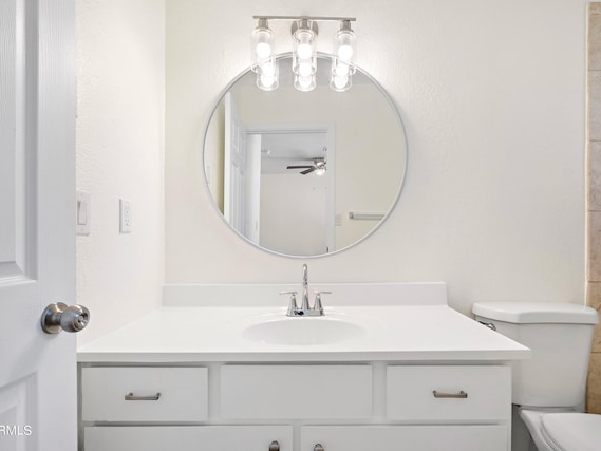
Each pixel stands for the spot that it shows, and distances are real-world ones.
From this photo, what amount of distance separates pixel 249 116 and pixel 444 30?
0.88m

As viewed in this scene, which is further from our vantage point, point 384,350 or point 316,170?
point 316,170

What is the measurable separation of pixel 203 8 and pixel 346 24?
1.96 feet

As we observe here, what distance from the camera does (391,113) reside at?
1497 mm

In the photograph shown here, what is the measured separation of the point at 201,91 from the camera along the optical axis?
1.50 meters

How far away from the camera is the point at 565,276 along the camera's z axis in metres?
1.50

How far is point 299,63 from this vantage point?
1.45 metres

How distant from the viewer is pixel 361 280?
4.93 ft

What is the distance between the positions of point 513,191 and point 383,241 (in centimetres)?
57

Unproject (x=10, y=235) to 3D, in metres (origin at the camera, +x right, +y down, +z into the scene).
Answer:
(-0.46, 0.02, 0.57)

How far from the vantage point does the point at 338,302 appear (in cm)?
146

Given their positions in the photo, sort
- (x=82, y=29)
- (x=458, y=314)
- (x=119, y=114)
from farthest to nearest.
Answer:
1. (x=458, y=314)
2. (x=119, y=114)
3. (x=82, y=29)

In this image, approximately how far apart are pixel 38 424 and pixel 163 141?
112 cm

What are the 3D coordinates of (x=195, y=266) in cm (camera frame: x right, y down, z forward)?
(-44, 17, 149)

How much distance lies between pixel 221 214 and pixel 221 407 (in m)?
0.77

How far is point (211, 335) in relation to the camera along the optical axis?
3.52 ft

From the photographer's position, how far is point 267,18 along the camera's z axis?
1439 mm

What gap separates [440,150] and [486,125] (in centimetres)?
21

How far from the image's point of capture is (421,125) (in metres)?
1.51

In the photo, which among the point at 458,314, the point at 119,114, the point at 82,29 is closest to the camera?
the point at 82,29

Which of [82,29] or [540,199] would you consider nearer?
[82,29]

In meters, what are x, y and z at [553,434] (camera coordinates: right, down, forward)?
(0.74, 0.61, 1.07)
